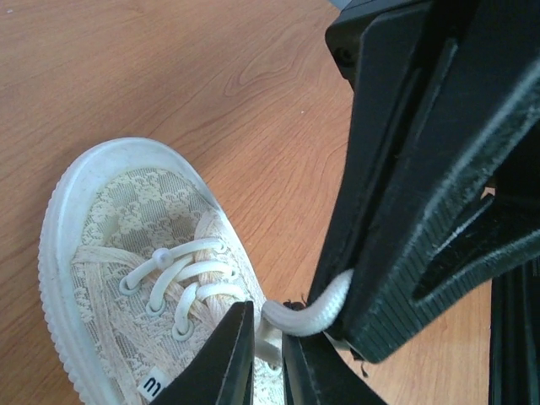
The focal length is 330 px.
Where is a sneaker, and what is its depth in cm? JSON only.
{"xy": [145, 266], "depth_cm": 14.6}
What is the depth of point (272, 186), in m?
0.272
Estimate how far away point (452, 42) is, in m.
0.068
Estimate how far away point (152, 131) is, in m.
0.251
